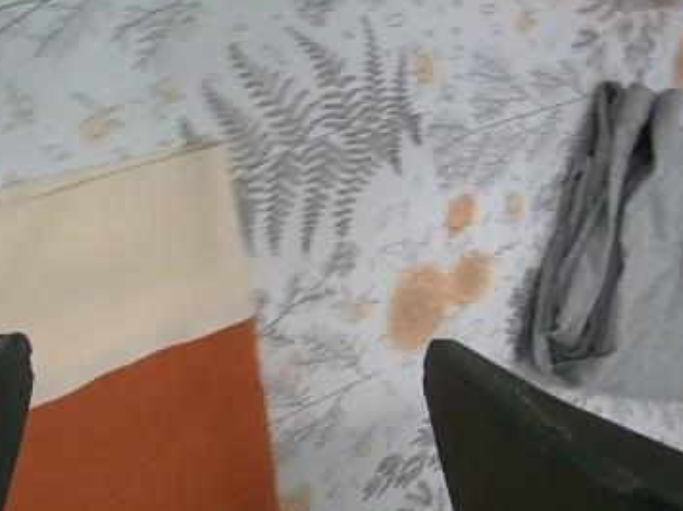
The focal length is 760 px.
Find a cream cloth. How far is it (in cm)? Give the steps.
Position in the image: (114, 266)
Opposite edges: (32, 183), (78, 387)
Size in pixels = sqrt((78 - 32)^2 + (387 - 183)^2) = 209 px
Real size: about 8.0 cm
Distance from the camera = focal length * real size / size in pixels = 760 * 8.0 / 209 = 29.1 cm
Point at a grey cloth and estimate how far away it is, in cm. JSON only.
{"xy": [647, 262], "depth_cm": 45.1}
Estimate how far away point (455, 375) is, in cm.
13.2
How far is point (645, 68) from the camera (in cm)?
47.0
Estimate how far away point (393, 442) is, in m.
0.404
